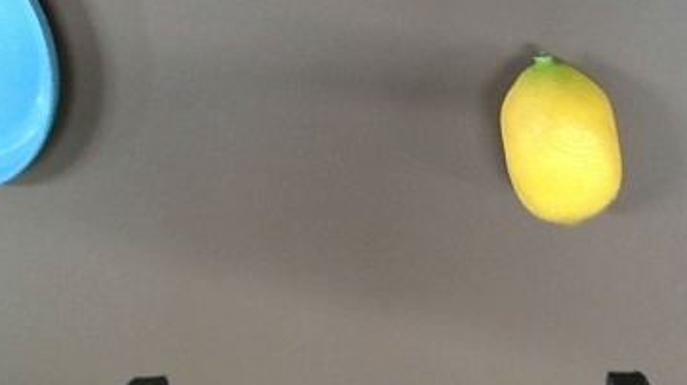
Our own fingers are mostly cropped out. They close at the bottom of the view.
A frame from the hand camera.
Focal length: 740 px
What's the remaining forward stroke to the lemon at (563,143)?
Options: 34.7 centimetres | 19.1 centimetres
19.1 centimetres
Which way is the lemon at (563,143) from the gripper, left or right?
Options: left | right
right
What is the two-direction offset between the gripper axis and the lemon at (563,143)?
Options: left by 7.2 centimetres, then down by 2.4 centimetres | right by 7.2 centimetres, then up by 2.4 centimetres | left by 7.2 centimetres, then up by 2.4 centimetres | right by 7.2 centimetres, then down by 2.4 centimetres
right by 7.2 centimetres, then up by 2.4 centimetres
